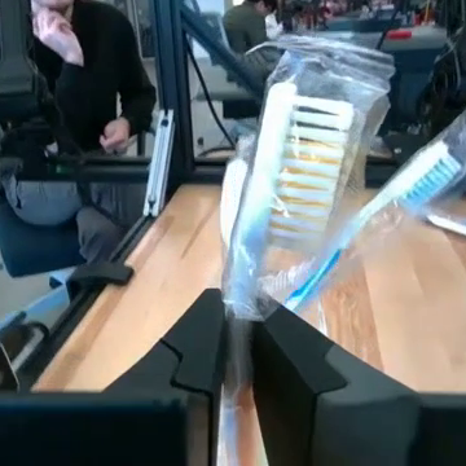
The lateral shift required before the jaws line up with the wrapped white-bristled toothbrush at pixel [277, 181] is 0.3 inches right.
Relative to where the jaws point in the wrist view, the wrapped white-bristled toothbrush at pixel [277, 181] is 1.4 inches up.
